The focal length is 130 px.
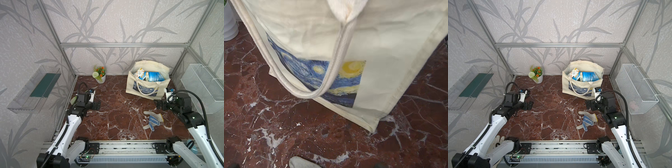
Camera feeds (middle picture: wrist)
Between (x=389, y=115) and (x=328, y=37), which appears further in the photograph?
(x=389, y=115)

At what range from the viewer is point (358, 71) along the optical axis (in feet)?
0.71

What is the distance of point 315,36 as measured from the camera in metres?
0.17

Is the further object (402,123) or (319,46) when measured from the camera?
(402,123)

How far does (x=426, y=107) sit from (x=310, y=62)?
0.35m

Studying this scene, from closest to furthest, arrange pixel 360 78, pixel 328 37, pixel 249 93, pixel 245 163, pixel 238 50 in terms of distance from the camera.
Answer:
pixel 328 37
pixel 360 78
pixel 245 163
pixel 249 93
pixel 238 50

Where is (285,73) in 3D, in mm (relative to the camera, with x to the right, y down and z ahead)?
(-110, -22, 277)

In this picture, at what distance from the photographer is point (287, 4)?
0.449ft

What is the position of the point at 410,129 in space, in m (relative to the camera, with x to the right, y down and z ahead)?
(0.176, 0.105, 0.376)

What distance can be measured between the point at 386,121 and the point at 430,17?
0.28 m

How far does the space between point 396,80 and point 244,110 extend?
0.39m

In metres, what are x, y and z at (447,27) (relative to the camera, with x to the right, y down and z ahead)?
(0.097, -0.047, 0.151)

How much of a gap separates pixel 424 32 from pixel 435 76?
1.183 feet

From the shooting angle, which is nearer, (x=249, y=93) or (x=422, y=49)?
(x=422, y=49)

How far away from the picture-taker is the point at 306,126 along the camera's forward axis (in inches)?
13.70

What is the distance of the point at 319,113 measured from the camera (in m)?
0.37

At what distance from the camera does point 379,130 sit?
0.36 meters

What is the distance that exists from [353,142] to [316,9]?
296 millimetres

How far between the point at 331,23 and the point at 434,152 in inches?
14.31

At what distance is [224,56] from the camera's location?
0.45m

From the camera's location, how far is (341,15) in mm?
122

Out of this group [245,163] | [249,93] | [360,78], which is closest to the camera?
[360,78]

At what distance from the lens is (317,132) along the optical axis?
343mm
